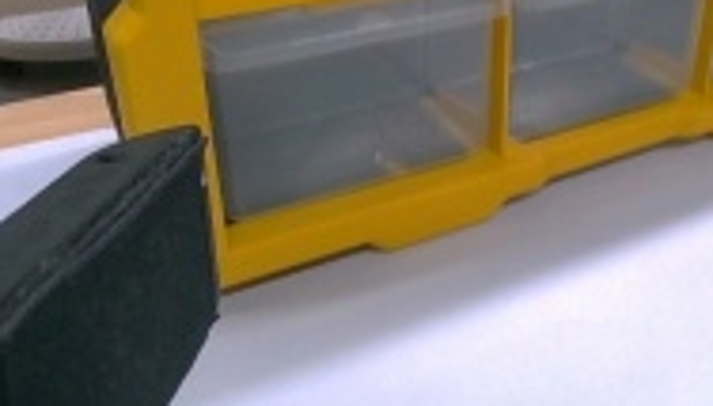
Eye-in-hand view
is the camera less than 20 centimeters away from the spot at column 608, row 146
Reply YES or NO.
NO.
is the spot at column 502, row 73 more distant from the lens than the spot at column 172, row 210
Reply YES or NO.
YES.
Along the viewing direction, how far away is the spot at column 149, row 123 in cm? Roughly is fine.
Around 27 centimeters.
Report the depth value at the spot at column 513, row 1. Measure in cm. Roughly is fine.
Its depth is about 30 centimeters.
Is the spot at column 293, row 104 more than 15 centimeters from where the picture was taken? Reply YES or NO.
YES.
